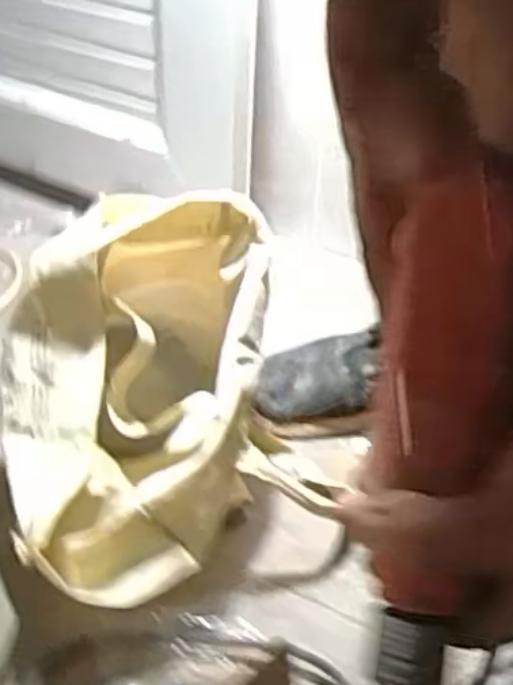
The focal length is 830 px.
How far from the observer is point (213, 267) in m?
0.83

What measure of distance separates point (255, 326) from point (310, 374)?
0.16 m

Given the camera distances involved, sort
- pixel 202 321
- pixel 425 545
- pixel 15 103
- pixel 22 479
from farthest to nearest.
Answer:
pixel 15 103 → pixel 202 321 → pixel 22 479 → pixel 425 545

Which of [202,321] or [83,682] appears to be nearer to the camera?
[83,682]

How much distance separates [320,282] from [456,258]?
67.2cm

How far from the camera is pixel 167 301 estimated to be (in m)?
0.79

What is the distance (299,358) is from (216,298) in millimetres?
99

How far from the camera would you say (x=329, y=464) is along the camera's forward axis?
2.444ft

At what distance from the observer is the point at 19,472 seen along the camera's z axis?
0.65m

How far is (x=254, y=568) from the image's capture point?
2.146 ft

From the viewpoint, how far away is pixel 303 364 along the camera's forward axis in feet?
2.65

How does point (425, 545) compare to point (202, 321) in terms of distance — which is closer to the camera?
point (425, 545)

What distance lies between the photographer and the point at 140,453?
0.70 meters

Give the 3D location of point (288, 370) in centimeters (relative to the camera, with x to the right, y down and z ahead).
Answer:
(2.8, 2.8, 80.8)

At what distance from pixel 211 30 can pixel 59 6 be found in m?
0.20

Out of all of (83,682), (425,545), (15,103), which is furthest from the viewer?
(15,103)

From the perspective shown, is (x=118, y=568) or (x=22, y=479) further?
(x=22, y=479)

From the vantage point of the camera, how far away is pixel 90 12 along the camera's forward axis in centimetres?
95.4

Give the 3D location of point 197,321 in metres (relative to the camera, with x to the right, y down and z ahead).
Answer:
(-0.058, -0.019, 0.796)

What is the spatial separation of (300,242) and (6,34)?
452mm

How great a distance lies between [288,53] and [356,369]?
38.4 cm

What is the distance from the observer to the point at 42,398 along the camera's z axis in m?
0.68

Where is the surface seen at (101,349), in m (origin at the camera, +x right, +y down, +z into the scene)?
(-0.130, 0.007, 0.685)
